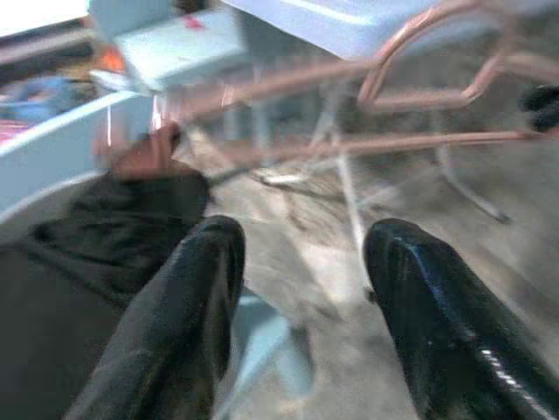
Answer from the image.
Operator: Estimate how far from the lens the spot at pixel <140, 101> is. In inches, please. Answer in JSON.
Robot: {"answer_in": 21.7}
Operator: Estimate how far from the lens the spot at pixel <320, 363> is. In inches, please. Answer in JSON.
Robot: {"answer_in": 33.7}
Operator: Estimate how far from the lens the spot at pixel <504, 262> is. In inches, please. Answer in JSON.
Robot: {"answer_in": 38.6}
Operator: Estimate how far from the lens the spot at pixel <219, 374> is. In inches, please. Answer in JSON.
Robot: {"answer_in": 2.7}
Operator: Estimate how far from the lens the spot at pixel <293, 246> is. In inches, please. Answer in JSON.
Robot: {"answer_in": 43.9}
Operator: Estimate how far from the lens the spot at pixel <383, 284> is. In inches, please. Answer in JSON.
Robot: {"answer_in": 3.5}
